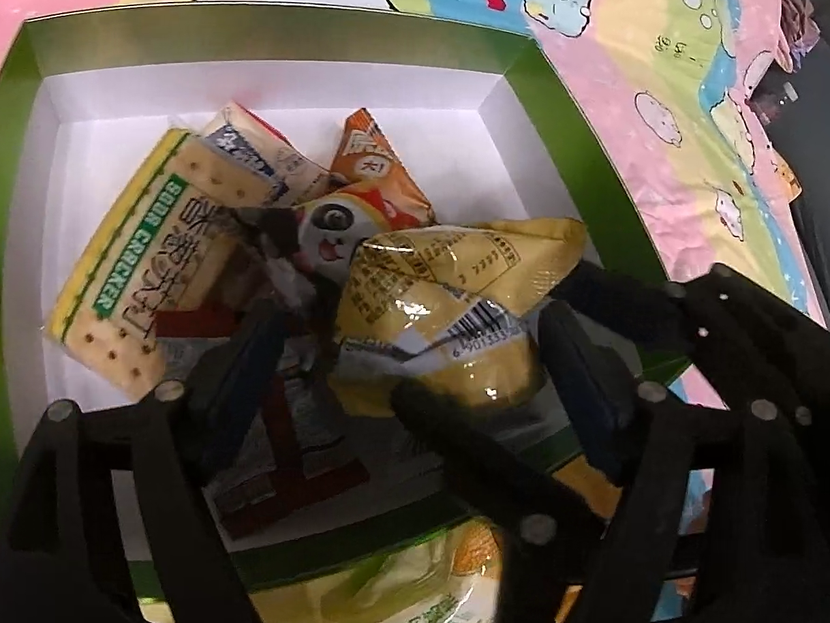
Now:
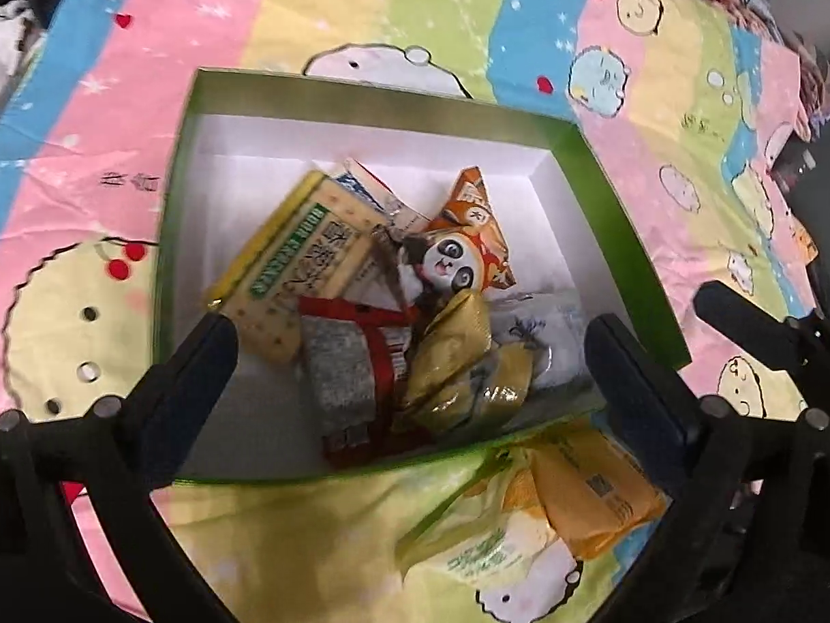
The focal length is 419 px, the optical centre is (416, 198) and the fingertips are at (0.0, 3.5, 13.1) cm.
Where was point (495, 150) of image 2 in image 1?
[433, 78]
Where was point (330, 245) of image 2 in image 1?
[190, 233]
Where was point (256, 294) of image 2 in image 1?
[103, 312]
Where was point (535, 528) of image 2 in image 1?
[495, 590]
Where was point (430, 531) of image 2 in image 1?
[365, 591]
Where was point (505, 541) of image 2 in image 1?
[460, 609]
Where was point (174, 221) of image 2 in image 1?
out of view
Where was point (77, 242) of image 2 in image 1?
out of view
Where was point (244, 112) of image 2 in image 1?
[95, 64]
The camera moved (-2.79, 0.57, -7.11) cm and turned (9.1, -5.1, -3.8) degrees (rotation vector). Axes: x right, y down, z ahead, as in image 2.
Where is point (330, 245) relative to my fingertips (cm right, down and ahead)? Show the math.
In image 1: (190, 233)
Lens distortion: too large to triangulate
Depth by eye ~ 21.4 cm
Right of the camera = (x - centre x) * depth / focal length = (330 - 416) * 21.4 / 419 = -4.4 cm
Down from the camera = (y - centre y) * depth / focal length = (245 - 198) * 21.4 / 419 = 2.4 cm
Offset = (right, down, depth) - fingertips = (-4.4, 2.4, 21.4) - (0.0, 3.5, 13.1) = (-4.4, -1.1, 8.3) cm
Between the fingers? no
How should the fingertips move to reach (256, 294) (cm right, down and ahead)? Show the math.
In image 1: (103, 312)
Lens distortion: too large to triangulate
Depth by eye ~ 18.9 cm
Right of the camera ~ -7.8 cm
Down from the camera ~ 4.7 cm
Offset = (right, down, depth) - fingertips = (-7.8, 4.7, 18.9) - (0.0, 3.5, 13.1) = (-7.8, 1.2, 5.8) cm
Between the fingers? no
